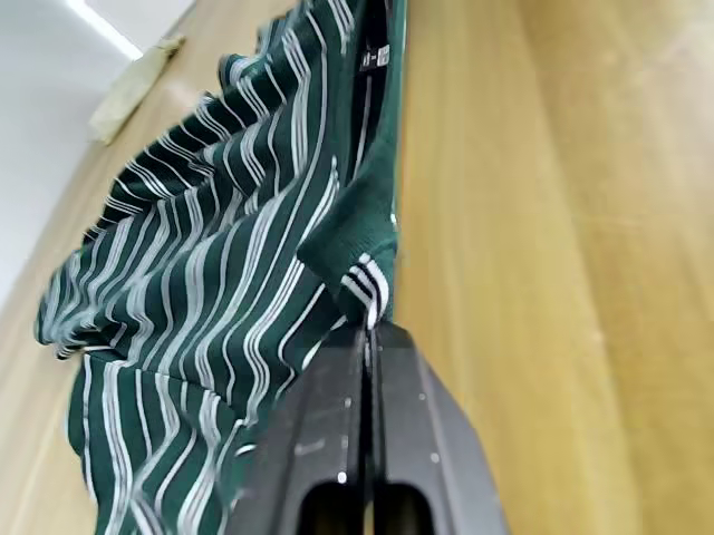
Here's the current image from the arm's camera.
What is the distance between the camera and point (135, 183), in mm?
315 millimeters

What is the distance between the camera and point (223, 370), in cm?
13.3 centimeters

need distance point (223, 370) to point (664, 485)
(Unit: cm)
13.3 centimeters

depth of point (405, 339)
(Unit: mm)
97 millimeters

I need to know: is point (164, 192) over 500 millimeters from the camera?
no

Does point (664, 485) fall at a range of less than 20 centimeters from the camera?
yes

